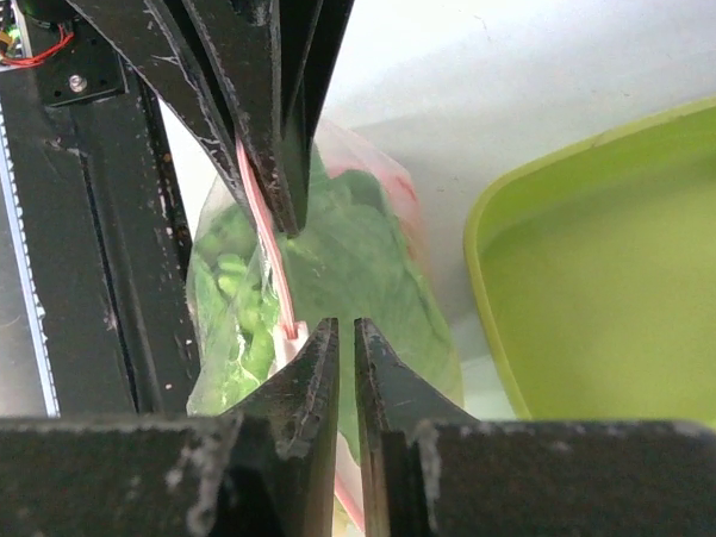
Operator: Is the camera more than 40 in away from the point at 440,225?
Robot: Nope.
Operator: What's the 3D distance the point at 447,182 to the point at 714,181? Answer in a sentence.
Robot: That's roughly 9.7 in.
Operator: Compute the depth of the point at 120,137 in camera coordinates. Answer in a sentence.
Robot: I'd estimate 17.3 in.
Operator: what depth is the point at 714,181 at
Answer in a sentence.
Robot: I'd estimate 18.4 in.
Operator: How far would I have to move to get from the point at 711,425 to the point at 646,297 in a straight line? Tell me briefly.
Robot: Roughly 4.6 in.
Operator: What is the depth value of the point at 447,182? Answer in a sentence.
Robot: It's about 18.0 in away.
